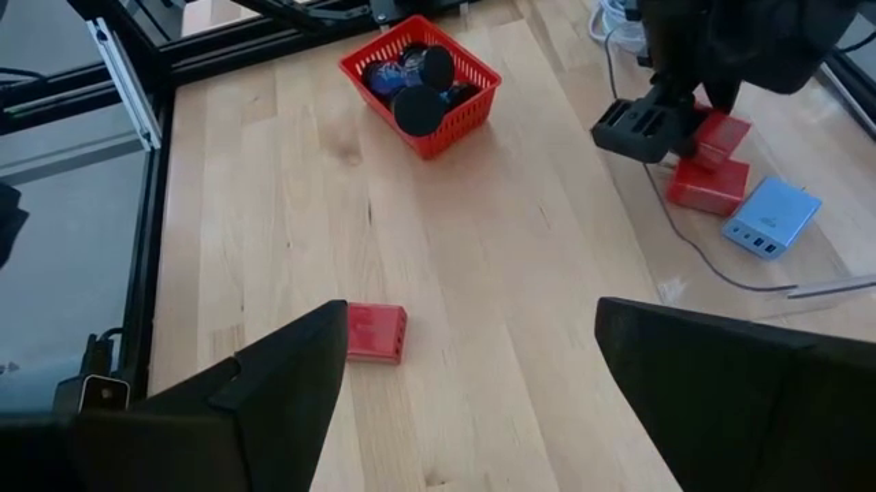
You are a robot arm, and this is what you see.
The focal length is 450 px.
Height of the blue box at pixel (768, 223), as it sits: 0.029m
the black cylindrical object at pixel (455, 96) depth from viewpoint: 0.458m
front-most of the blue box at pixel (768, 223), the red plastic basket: the blue box
